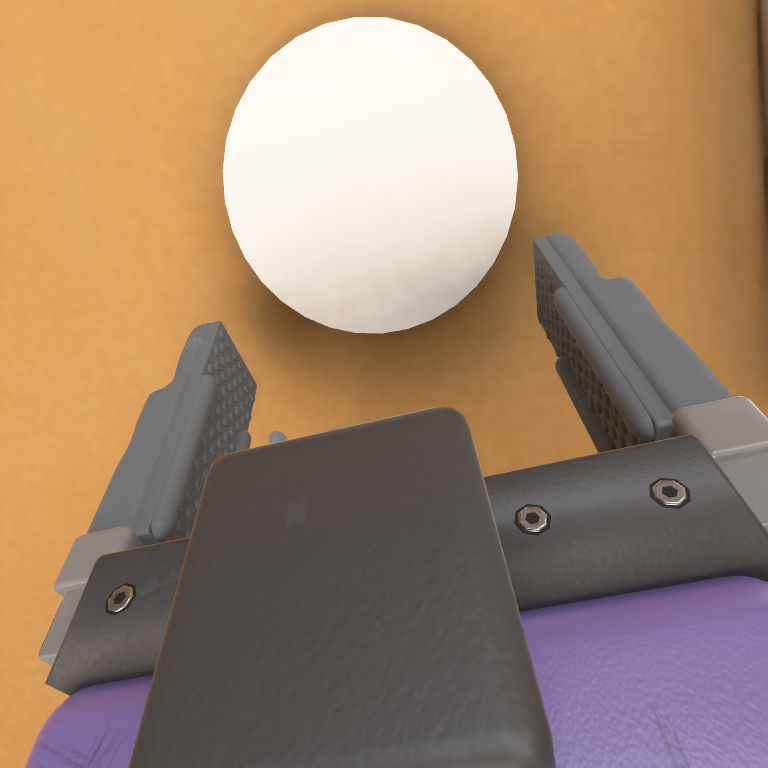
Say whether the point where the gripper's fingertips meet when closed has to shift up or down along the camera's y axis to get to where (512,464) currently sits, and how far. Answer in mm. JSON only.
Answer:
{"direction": "down", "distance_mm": 54}

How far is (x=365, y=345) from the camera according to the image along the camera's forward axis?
0.19 meters

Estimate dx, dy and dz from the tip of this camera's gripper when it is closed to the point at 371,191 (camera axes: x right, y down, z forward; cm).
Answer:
(-0.3, -3.7, -0.7)

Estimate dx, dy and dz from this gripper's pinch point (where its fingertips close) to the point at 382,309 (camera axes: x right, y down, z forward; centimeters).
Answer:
(0.0, -0.4, 0.6)

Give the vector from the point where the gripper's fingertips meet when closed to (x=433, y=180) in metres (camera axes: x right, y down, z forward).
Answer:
(0.015, -0.040, -0.008)

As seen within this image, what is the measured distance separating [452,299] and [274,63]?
0.282 feet

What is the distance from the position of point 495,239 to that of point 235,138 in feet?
0.28

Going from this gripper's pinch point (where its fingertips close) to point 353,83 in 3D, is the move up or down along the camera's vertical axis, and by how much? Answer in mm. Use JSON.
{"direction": "up", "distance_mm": 65}

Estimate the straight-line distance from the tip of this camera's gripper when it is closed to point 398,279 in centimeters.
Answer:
1.4

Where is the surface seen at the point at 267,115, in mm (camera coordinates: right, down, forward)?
(-34, -78, 146)

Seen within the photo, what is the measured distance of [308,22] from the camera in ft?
0.52

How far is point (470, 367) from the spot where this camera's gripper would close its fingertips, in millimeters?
52

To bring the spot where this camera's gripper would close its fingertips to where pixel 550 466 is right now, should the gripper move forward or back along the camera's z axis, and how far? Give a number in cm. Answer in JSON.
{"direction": "back", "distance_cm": 8.4}

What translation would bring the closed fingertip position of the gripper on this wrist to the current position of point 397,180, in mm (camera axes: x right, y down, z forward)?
(5, -40, -8)

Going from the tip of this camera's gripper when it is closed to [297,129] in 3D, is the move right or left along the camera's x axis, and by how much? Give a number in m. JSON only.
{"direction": "left", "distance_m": 0.025}

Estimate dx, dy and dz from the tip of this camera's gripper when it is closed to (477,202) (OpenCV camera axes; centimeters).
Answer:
(2.9, -3.5, -0.5)

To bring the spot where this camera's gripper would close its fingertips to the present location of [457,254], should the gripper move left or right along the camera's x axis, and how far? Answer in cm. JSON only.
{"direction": "right", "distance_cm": 2.4}

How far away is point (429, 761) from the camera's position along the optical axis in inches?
1.29

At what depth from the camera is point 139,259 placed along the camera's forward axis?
182 mm

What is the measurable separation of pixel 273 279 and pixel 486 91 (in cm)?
8.4
